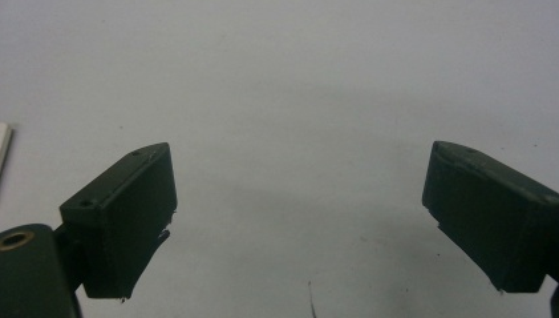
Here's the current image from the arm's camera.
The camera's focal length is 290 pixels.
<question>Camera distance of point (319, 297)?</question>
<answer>Roughly 10.9 cm from the viewpoint.</answer>
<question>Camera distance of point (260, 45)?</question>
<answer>Roughly 18.0 cm from the viewpoint.</answer>
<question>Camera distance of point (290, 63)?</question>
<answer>Roughly 17.1 cm from the viewpoint.</answer>
